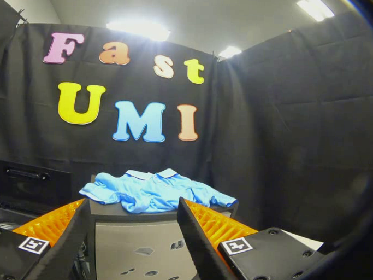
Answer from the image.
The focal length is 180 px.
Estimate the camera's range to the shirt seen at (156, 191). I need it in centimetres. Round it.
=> 42 centimetres
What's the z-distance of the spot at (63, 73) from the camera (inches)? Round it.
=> 33 inches
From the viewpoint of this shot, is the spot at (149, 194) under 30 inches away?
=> yes
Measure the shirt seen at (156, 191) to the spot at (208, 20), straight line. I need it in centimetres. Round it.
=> 249 centimetres
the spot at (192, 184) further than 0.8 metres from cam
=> no
